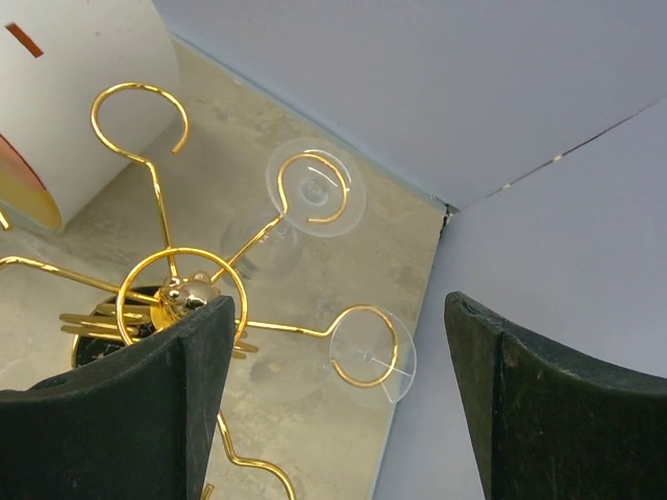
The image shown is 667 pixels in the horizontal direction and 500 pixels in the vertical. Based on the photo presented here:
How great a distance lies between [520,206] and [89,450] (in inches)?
25.03

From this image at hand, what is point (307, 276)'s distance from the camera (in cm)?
57.8

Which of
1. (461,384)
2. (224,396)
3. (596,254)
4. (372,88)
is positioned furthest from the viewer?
(372,88)

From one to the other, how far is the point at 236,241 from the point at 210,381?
428 mm

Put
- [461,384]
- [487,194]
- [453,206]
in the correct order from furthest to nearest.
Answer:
[453,206] > [487,194] > [461,384]

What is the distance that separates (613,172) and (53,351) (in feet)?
2.172

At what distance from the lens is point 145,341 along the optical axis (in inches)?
3.96

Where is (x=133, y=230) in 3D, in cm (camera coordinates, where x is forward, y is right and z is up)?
(49.3, -25.1, 3.0)

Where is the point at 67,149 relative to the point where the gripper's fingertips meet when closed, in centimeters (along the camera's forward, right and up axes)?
(15.6, -20.5, 9.6)

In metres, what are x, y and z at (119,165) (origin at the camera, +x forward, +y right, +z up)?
(0.391, -0.214, 0.087)

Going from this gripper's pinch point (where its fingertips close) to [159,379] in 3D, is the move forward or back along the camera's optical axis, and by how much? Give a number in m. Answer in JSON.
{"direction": "back", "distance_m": 0.061}

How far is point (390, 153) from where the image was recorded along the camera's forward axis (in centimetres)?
69.1

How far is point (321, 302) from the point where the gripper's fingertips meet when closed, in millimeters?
430

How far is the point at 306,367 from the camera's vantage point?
540 mm

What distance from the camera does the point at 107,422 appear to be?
6.9 centimetres

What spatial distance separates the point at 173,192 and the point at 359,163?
29.9 cm

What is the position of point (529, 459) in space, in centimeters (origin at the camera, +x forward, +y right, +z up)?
(8.4, 3.9, -4.2)

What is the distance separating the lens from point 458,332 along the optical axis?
133 millimetres

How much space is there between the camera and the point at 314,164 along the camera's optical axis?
26.9 centimetres

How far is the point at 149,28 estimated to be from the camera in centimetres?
33.7

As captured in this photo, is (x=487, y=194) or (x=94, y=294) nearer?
(x=94, y=294)

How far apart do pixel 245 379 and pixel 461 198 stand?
478 millimetres

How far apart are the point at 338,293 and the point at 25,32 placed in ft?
1.420

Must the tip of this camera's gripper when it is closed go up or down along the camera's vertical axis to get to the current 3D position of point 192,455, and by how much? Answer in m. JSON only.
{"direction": "down", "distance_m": 0.037}

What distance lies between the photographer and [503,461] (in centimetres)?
9.7

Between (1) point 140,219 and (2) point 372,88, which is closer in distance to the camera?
(1) point 140,219

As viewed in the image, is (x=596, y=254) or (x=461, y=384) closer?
(x=461, y=384)
